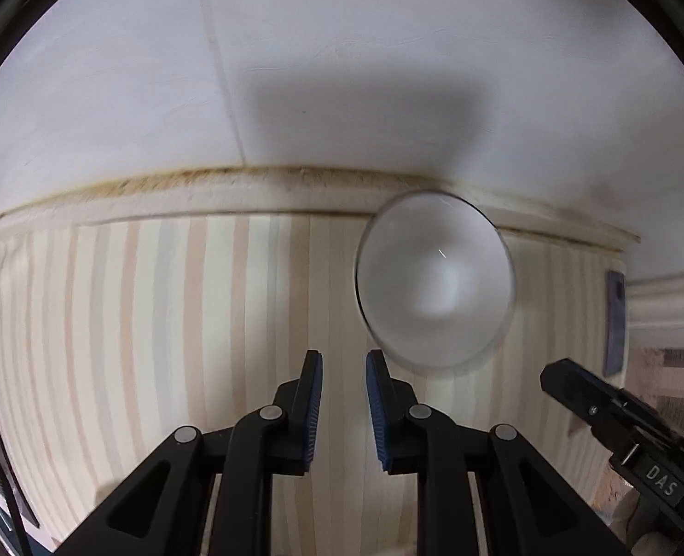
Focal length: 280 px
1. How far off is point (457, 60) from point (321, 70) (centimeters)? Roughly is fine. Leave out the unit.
7
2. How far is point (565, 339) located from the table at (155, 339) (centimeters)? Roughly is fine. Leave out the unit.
42
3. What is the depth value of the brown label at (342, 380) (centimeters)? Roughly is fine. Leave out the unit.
Not in this picture.
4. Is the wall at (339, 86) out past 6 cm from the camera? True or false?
True.
